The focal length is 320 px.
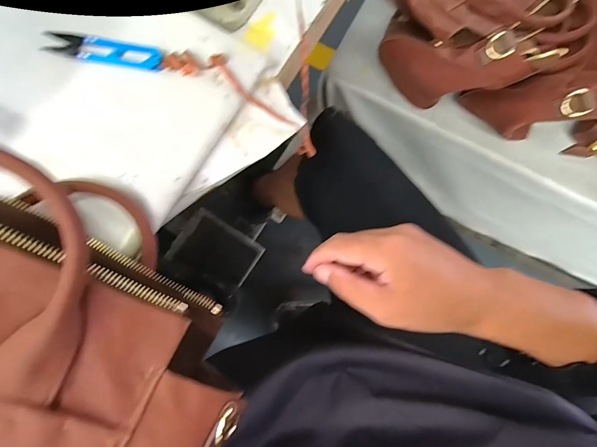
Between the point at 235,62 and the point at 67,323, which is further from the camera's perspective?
the point at 235,62

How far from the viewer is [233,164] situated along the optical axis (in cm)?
28.0

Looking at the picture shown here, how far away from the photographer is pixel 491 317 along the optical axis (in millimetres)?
228

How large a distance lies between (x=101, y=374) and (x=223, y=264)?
0.71m

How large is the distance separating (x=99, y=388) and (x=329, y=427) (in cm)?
23.5

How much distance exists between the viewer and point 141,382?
0.18 metres

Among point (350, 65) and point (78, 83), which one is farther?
point (350, 65)

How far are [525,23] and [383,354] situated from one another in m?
0.48

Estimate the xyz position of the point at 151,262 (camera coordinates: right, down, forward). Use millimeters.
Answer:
(-107, 28, 233)

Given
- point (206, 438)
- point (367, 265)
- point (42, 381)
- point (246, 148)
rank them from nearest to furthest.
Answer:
point (42, 381), point (206, 438), point (367, 265), point (246, 148)

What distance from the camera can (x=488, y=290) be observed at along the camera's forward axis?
230 millimetres

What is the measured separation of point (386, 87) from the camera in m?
0.52

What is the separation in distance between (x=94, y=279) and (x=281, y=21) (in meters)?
0.27

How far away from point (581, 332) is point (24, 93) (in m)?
0.45

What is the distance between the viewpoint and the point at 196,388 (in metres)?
0.19

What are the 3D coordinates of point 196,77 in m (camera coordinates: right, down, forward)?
(-0.082, -0.117, 0.259)

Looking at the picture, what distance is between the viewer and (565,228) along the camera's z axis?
60.2 centimetres

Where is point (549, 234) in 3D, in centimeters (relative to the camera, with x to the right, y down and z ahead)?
(50.5, 2.2, 64.9)

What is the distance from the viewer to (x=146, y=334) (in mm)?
189

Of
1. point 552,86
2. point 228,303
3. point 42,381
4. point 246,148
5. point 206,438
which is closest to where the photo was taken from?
point 42,381

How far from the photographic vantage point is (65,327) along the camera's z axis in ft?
0.55

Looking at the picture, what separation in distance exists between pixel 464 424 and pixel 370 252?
7.17 inches

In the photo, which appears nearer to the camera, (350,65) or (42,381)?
(42,381)
